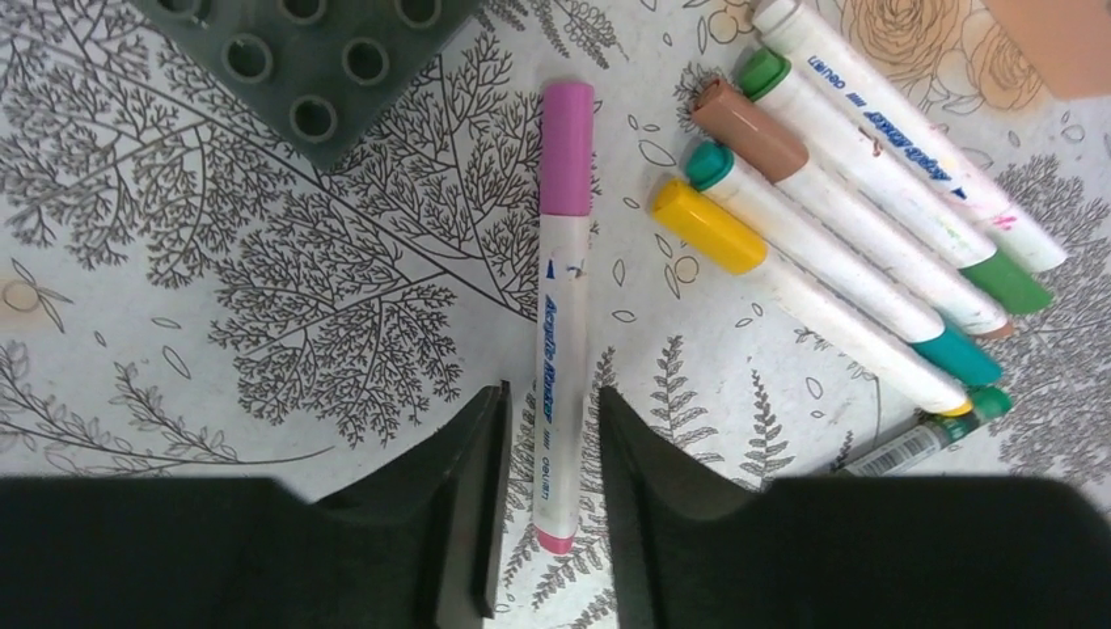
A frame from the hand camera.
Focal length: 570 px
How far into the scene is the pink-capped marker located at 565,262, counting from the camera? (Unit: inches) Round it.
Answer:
Approximately 5 in.
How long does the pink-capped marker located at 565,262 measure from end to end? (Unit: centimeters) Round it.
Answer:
12 cm, roughly.
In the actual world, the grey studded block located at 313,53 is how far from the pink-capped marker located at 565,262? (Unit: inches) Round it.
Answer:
Around 3 in.
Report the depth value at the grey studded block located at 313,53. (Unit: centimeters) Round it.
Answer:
Maybe 11 cm.
